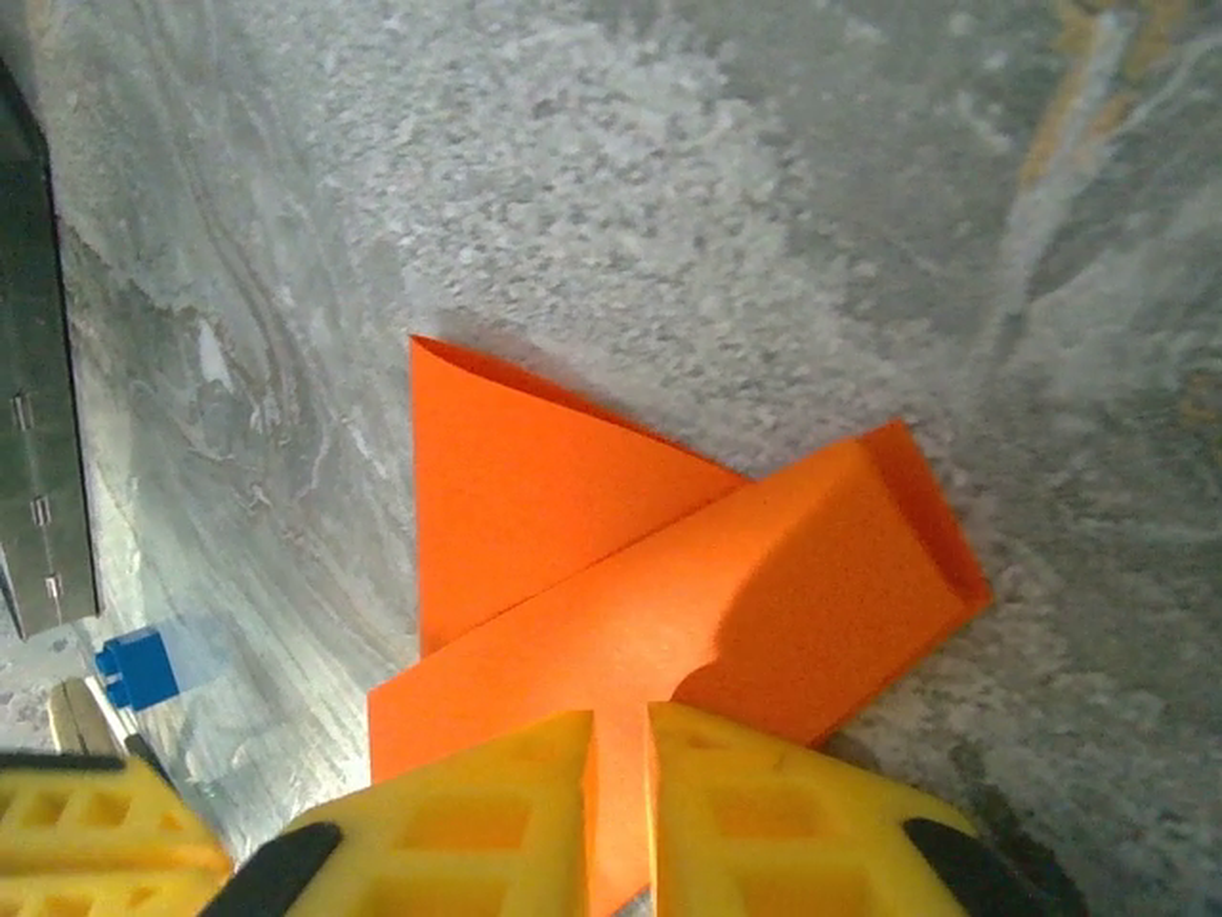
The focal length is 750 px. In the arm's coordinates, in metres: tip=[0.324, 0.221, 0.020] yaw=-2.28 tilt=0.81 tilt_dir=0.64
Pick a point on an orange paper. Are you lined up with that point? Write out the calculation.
Orange paper: at (770, 610)
Going straight down, the gripper lands at: (631, 735)
Gap right in the picture ≈ 0.019 m
Gap up in the picture ≈ 0.024 m
Picture right, in the arm's axes = (cos(yaw), sin(yaw)) = (cos(-2.28), sin(-2.28)) = (-0.651, -0.759)
Picture up, in the arm's axes = (-sin(yaw), cos(yaw)) = (0.759, -0.651)
Move = gap right × picture right + gap up × picture up = 0.019 × (-0.651, -0.759) + 0.024 × (0.759, -0.651) = (0.006, -0.030) m
Goal = tip + move = (0.324, 0.221) + (0.006, -0.030) = (0.330, 0.191) m
Length of the move = √(0.006² + (-0.030)²) = 0.031 m
Lined up (within 0.02 m)? 0.031 ≥ 0.02, so no
